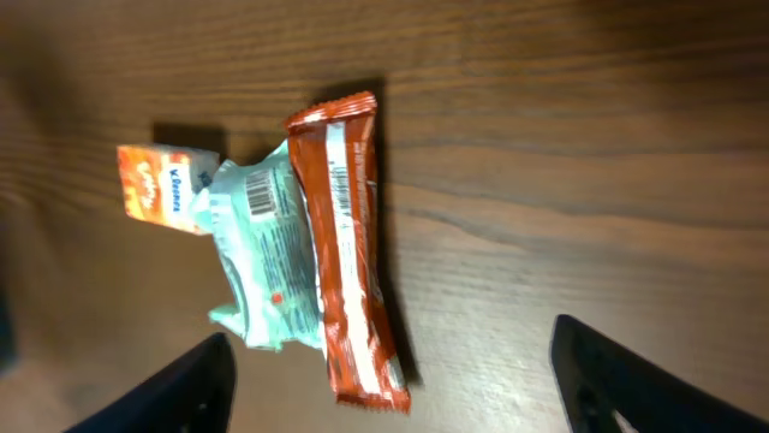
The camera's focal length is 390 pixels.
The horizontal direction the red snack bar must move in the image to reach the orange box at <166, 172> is left.
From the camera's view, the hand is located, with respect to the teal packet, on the right.
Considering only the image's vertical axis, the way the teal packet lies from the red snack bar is down.
